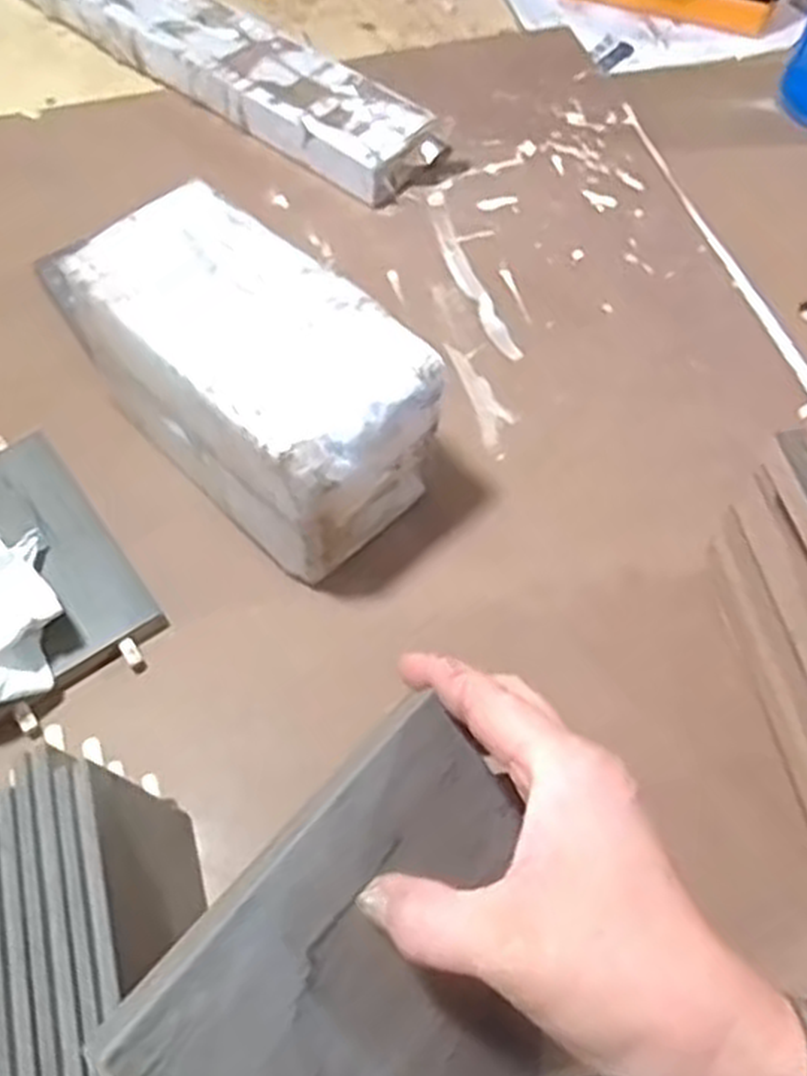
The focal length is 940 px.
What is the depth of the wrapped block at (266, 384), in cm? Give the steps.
Endpoints: (111, 224), (406, 511)
True size ≈ 23.5 cm
Apparent size = sqrt((406 - 111)^2 + (511 - 224)^2) = 412 px
Distance from the camera = focal length * true size / apparent size = 940 * 23.5 / 412 = 53.6 cm
